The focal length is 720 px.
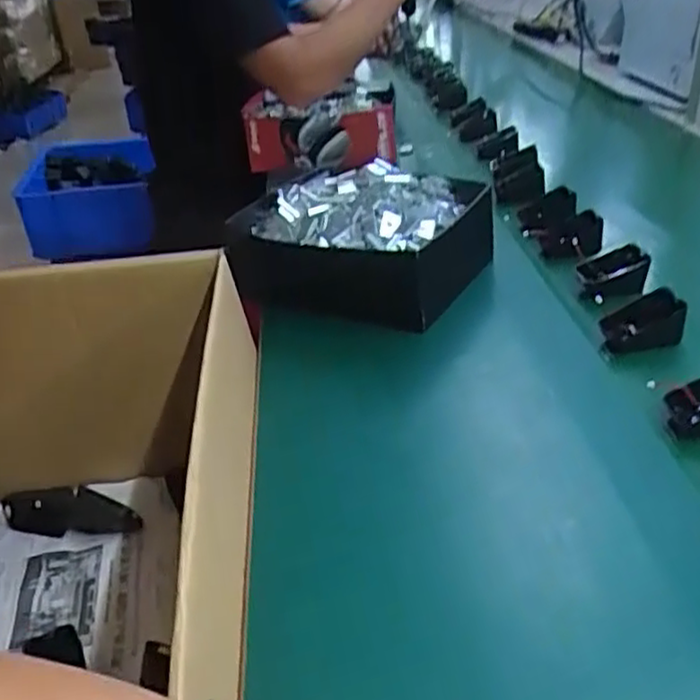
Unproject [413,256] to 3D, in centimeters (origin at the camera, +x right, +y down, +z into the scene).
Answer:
(5.7, -8.5, 64.7)

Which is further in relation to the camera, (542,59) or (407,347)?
(542,59)

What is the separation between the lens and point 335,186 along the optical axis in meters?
0.769

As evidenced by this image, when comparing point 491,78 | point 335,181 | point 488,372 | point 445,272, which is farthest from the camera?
point 491,78

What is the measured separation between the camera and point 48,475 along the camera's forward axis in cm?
77.4

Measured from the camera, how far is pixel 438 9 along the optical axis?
100.68 inches

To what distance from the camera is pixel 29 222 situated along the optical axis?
2024 millimetres

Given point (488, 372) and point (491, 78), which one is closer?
point (488, 372)

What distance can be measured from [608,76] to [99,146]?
54.68 inches

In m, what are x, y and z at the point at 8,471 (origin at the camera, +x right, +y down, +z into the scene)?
(-0.366, 0.130, 0.767)

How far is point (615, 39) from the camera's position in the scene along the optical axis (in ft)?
5.424

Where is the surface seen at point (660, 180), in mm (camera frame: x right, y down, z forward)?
(679, -369, 1562)

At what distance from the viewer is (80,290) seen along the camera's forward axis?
63.3 cm

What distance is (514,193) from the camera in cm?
98.0

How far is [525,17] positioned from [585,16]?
477mm

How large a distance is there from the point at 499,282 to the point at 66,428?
0.482m

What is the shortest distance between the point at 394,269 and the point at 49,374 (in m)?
0.349

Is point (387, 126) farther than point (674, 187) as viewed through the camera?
No

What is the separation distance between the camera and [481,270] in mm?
777

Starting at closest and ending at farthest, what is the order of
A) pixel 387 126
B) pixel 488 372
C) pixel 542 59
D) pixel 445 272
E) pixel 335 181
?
pixel 488 372, pixel 445 272, pixel 335 181, pixel 387 126, pixel 542 59

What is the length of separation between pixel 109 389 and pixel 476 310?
374 mm

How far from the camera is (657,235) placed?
157.2 centimetres

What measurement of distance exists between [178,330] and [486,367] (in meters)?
0.286
